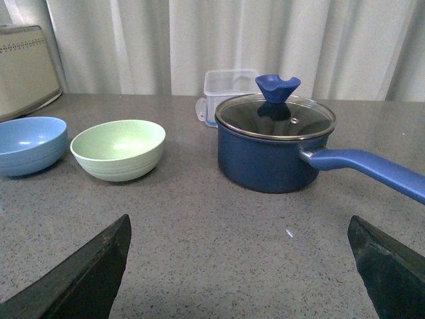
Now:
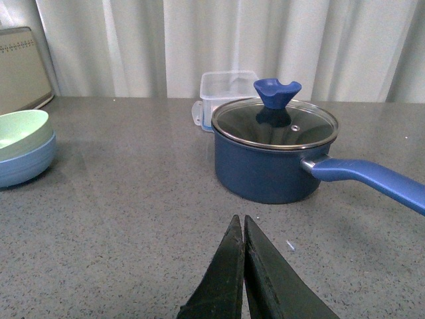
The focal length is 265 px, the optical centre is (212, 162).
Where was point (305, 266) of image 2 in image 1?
[302, 249]
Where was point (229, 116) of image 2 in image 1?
[232, 110]
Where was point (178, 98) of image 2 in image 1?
[182, 95]
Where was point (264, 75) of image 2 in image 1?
[266, 73]
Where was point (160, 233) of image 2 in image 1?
[166, 218]
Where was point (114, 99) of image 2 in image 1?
[120, 96]
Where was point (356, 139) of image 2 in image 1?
[355, 135]
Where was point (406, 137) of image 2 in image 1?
[404, 133]
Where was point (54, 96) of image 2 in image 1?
[62, 92]
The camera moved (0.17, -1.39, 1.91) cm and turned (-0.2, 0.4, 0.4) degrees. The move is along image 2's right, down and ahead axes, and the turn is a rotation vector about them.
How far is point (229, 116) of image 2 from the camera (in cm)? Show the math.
Match in image 1: (232, 110)
Lens distortion: small
Without the rotation = (232, 110) rotated by (0.2, -0.4, -0.4) degrees = (230, 109)
Shift in y = 109 - 116 = -7 px, too small to triangulate
Estimated depth ≈ 36.8 cm
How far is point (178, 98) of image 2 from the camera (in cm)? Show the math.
Match in image 1: (182, 95)
Lens distortion: small
Without the rotation = (182, 95) rotated by (0.2, -0.4, -0.4) degrees = (180, 94)
Shift in y = 94 - 98 = -4 px, too small to triangulate
Estimated depth ≈ 72.8 cm
